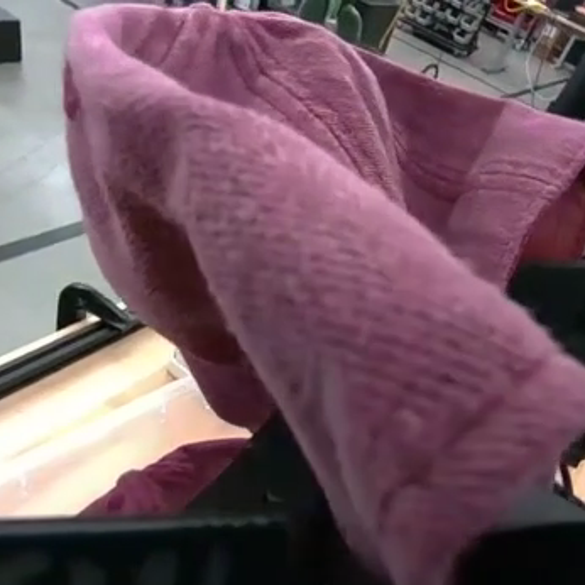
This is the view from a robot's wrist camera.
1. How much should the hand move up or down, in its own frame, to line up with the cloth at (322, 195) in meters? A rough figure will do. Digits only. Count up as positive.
+0.04
